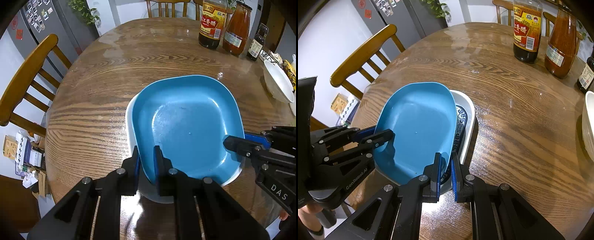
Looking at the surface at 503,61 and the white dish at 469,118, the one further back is the surface at 503,61.
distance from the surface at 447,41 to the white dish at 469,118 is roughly 328 mm
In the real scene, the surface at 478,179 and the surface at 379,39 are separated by 680 mm, point to point.
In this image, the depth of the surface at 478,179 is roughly 75 mm.
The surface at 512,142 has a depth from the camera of 133 mm.
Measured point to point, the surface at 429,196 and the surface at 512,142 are 124 mm apart.
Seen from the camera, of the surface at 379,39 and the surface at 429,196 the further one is the surface at 379,39.
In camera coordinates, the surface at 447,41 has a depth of 306 mm.
